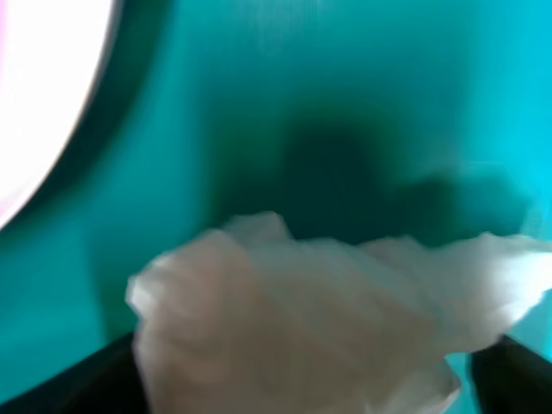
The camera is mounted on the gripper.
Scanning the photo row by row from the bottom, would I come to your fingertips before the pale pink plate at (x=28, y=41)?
yes
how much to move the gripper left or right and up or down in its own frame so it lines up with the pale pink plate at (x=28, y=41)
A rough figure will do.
0.06 m to the left, 0.07 m up
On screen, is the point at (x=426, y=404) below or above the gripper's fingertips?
below
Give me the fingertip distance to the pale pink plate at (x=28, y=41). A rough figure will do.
about 0.09 m
